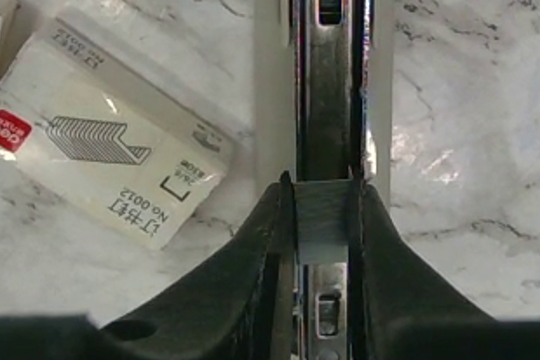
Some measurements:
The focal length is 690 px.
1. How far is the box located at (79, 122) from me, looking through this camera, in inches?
About 6.2 inches.
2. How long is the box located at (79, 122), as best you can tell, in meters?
About 0.052 meters.
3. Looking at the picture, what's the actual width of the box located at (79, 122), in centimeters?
About 3.4 centimeters.
